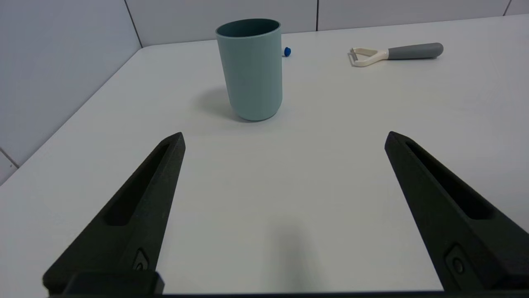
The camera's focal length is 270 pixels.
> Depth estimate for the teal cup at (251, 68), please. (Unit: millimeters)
285
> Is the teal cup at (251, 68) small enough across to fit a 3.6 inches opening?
yes
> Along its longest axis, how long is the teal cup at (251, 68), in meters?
0.122
